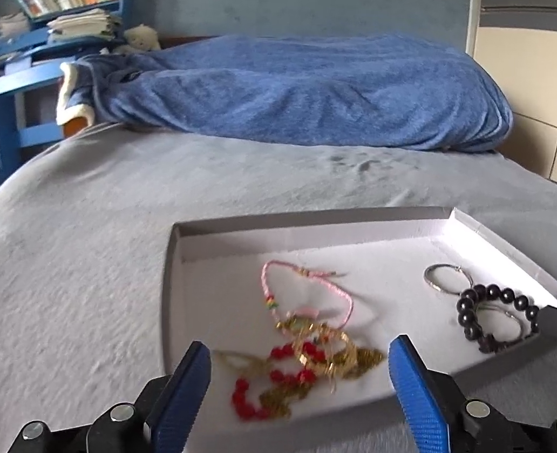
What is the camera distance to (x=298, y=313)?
8.68 inches

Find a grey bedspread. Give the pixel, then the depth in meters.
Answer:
(48,283), 0.233 meters

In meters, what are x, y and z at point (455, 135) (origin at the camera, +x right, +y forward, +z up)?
(0.507, 0.846, 0.277)

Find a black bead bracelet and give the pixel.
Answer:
(495, 308)

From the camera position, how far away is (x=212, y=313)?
0.22 metres

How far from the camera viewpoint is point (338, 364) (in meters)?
0.18

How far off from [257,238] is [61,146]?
0.54 meters

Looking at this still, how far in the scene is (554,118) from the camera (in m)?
1.10

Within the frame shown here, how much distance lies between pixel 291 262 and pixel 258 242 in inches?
1.31

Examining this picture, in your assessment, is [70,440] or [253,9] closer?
[70,440]

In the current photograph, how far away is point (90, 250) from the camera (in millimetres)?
289

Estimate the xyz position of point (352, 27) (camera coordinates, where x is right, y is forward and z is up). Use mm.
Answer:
(371, 1521, 1073)

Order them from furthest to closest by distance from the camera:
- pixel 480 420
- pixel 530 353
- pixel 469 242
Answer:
1. pixel 469 242
2. pixel 530 353
3. pixel 480 420

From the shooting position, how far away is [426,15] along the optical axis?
1519 mm

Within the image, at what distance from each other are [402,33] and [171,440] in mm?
1436

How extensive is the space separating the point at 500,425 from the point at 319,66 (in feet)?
3.55

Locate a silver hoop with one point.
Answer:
[441,277]

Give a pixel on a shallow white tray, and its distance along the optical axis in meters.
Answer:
[507,250], 0.261 meters

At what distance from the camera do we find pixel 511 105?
1379 millimetres

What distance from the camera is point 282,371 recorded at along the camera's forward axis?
17.1cm

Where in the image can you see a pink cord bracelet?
[301, 291]

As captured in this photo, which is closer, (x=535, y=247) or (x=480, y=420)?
(x=480, y=420)
